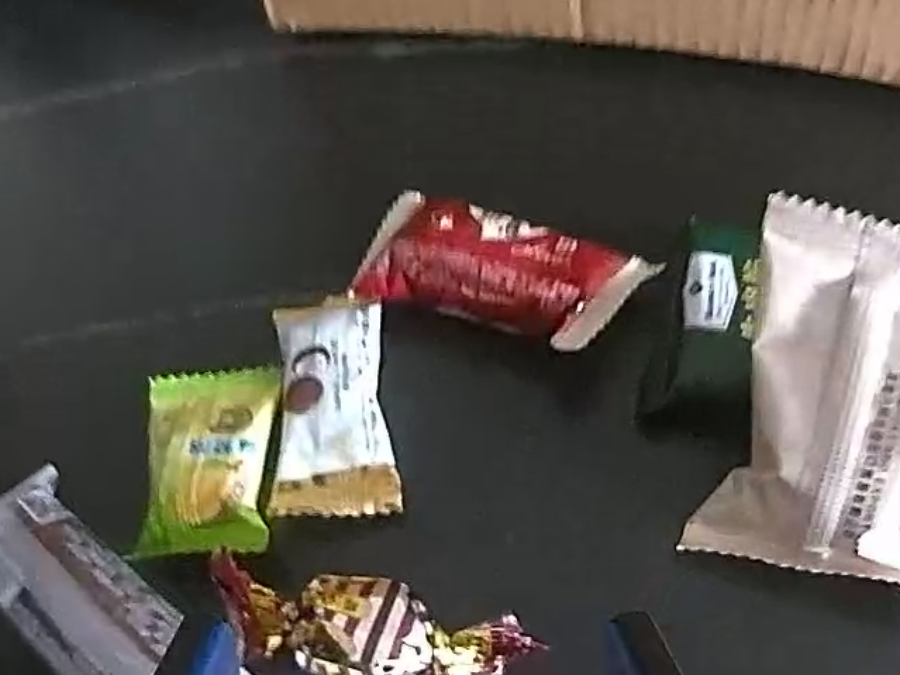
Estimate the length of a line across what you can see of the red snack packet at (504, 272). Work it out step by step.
Real size ≈ 2.4 cm
Opposite edges: (491, 325), (519, 220)
Size in pixels = √((519 - 491)² + (325 - 220)²) = 109 px
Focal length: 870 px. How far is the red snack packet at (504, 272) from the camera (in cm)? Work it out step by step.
Distance from the camera = focal length × real size / size in pixels = 870 × 2.4 / 109 = 19.2 cm
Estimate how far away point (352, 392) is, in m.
0.182
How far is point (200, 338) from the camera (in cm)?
20.8
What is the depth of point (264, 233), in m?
0.225
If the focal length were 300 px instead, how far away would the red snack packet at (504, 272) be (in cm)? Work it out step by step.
Distance from the camera = focal length × real size / size in pixels = 300 × 2.4 / 109 = 6.6 cm
